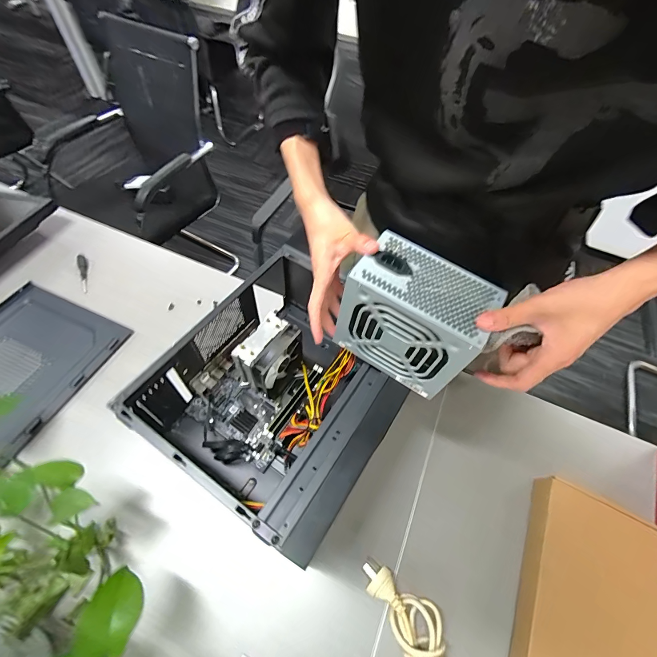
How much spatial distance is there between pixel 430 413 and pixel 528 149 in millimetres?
434

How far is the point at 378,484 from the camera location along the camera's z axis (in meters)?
0.53

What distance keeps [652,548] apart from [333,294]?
1.932ft

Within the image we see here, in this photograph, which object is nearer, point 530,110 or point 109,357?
point 530,110

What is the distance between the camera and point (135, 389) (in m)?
0.42

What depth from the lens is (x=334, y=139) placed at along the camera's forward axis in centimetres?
44.7

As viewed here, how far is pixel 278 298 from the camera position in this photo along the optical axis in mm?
685

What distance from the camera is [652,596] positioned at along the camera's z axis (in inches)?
17.86

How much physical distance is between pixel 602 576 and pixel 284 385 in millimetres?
571

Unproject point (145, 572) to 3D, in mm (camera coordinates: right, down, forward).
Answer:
(-257, 343, 471)

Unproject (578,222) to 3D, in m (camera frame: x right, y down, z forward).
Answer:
(0.292, -0.124, 0.393)

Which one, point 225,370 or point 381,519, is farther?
point 225,370

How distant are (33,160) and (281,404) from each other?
7.282ft

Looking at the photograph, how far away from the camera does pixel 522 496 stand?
0.55 m

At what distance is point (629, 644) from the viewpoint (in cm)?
44.2

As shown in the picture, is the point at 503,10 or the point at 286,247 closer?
the point at 503,10

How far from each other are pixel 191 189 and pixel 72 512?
1.34 m

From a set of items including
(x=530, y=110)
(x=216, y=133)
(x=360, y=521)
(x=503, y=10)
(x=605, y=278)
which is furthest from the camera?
(x=216, y=133)

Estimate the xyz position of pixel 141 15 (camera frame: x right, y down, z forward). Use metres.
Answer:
(-1.047, -1.751, 1.880)

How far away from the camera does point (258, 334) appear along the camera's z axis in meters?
0.50

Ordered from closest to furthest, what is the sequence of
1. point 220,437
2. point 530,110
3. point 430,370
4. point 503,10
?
1. point 503,10
2. point 530,110
3. point 430,370
4. point 220,437

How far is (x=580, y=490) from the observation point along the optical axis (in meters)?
0.59

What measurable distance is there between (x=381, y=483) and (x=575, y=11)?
547 millimetres
